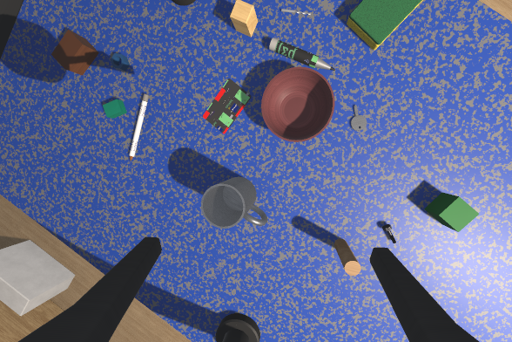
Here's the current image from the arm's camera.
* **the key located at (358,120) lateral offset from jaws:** right: 0.150 meters
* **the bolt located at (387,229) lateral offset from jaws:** right: 0.206 meters
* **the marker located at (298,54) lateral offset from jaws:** right: 0.044 meters
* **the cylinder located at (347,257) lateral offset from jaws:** right: 0.121 meters
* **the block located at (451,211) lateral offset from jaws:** right: 0.282 meters
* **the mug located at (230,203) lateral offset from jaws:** left: 0.075 meters
